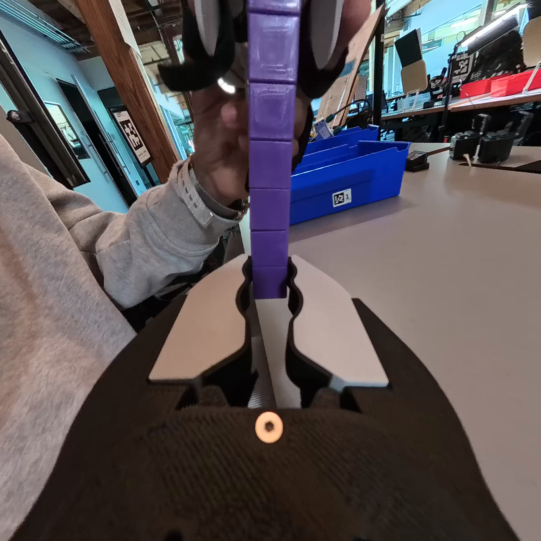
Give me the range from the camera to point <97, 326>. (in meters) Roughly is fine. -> Estimated at 0.27 meters.
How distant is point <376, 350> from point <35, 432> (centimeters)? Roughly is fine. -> Looks like 27 centimeters.
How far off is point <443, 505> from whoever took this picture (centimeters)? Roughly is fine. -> It's 4 centimeters away.
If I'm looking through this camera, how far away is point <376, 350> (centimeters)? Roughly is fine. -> Roughly 7 centimeters.
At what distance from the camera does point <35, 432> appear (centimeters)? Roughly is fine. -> Roughly 18 centimeters from the viewpoint.
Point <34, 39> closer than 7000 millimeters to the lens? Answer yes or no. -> Yes
